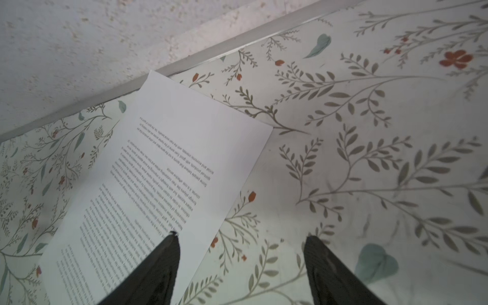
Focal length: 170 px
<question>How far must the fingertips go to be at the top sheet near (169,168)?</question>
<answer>5.1 inches</answer>
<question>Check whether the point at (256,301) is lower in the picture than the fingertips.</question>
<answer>yes</answer>
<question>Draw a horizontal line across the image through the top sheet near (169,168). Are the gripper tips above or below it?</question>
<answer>below</answer>
